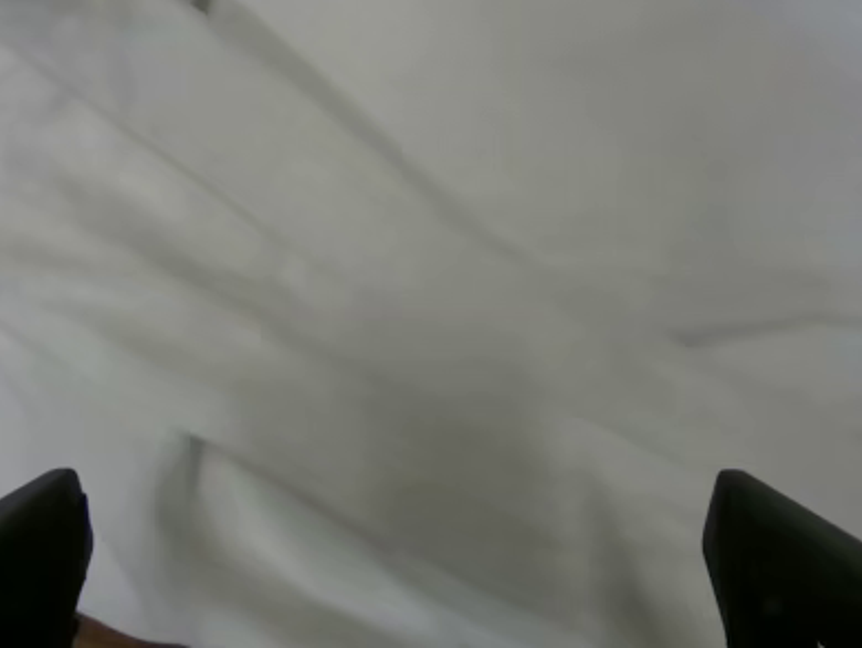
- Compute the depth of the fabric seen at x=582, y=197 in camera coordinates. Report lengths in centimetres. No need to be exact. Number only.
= 20
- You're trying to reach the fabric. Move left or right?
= right
